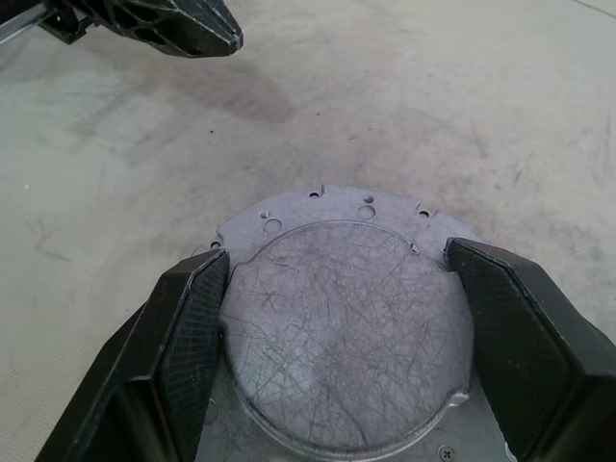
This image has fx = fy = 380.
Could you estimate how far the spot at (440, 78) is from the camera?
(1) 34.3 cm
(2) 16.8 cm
2

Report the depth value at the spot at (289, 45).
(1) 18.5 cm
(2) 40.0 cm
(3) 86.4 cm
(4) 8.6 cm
1

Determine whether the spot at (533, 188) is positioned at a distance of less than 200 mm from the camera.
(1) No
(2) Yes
2

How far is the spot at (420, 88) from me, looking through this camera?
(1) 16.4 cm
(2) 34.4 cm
1

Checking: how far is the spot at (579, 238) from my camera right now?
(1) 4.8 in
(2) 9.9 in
1

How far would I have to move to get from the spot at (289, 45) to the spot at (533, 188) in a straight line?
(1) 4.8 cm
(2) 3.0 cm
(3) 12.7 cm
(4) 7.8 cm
3

